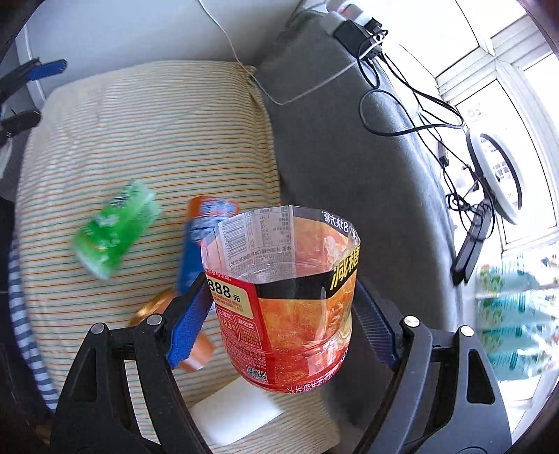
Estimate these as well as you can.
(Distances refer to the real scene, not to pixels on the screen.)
For the log: distance between the spot at pixel column 321, row 195 and the spot at pixel column 247, row 393? Use a full sentence.

The distance separating the spot at pixel column 321, row 195 and the spot at pixel column 247, row 393 is roughly 27 cm.

For the log: distance between the spot at pixel column 393, row 105 and the spot at pixel column 296, row 285? Use a full sentence.

The distance separating the spot at pixel column 393, row 105 and the spot at pixel column 296, row 285 is roughly 19 cm.

For the log: distance between the spot at pixel column 160, row 73 and the spot at pixel column 120, row 291? Use a full sentence.

The distance separating the spot at pixel column 160, row 73 and the spot at pixel column 120, row 291 is roughly 35 cm.

What's the depth to the spot at pixel column 393, row 105? Use a full sentence.

Looking through the camera, the spot at pixel column 393, row 105 is about 16 cm away.

Which has the lower depth value, the spot at pixel column 296, row 285 or the spot at pixel column 160, row 73? Use a full sentence.

Checking the spot at pixel column 296, row 285 against the spot at pixel column 160, row 73, the one with less depth is the spot at pixel column 296, row 285.

